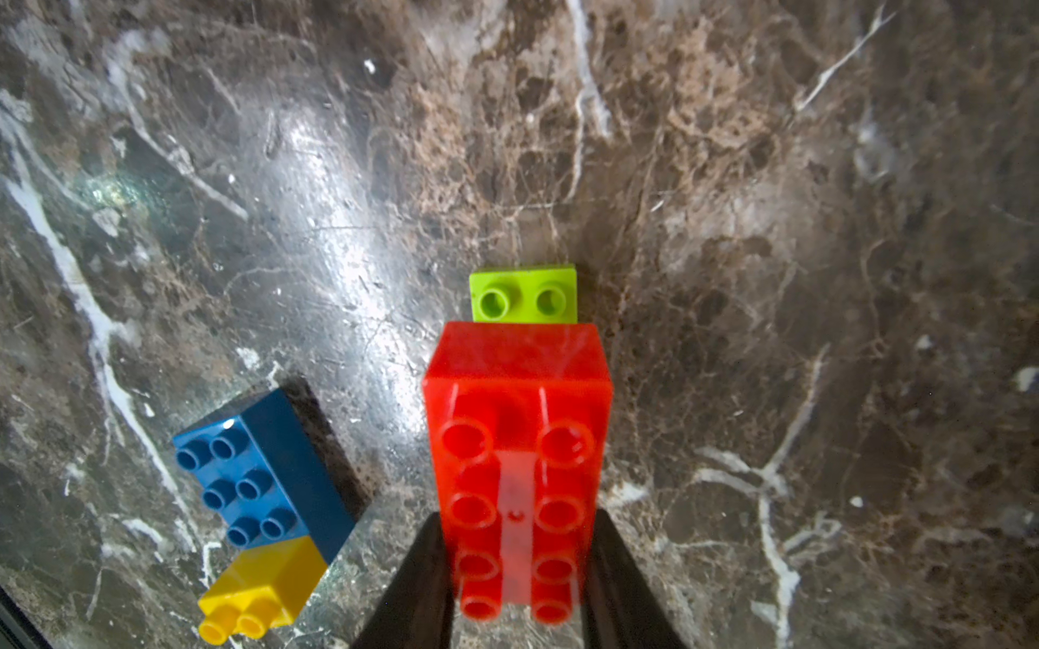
Pushing the yellow brick at column 261, row 591 to the long red studded plastic brick at column 517, row 386 moves it, in depth from the camera, closer
the on-screen vertical direction for getting the blue brick at column 247, row 451 to the yellow brick at column 261, row 591 is down
In image terms, the vertical direction the lime-green brick at column 532, row 296 must move to reach the blue brick at column 247, row 451 is down.
Left/right direction to push the yellow brick at column 261, row 591 to the lime-green brick at column 532, row 296: right.
Against the long red studded plastic brick at column 517, row 386, in depth from the camera, the lime-green brick at column 532, row 296 is farther.
In the photo, the lime-green brick at column 532, row 296 appears, relative to the blue brick at column 247, row 451, more to the right.
